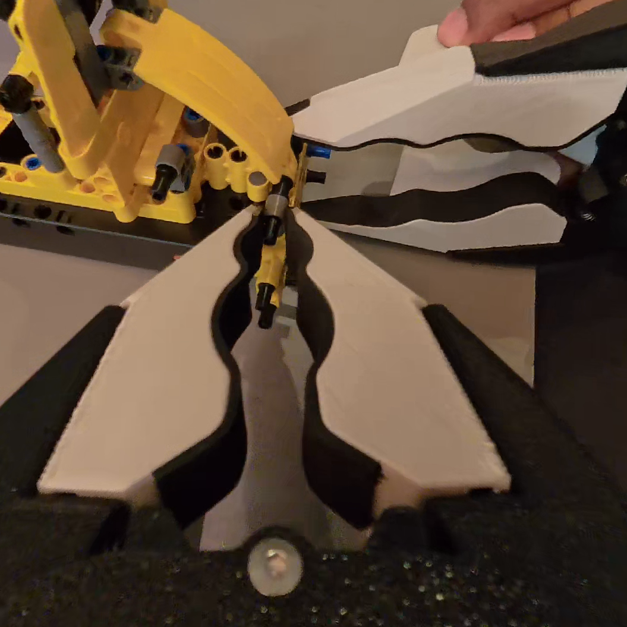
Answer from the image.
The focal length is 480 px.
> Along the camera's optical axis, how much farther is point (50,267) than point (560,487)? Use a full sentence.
Measured from the camera, point (50,267) sits behind point (560,487) by 105mm.
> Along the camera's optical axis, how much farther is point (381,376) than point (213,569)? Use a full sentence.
Measured from the camera, point (381,376) sits behind point (213,569) by 28mm.
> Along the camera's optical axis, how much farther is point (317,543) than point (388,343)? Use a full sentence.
Measured from the camera, point (317,543) sits behind point (388,343) by 70mm.
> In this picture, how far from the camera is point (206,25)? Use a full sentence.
The depth of point (206,25) is 236mm.
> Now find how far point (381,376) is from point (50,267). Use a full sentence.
distance from point (50,267) to point (381,376) is roughly 148mm
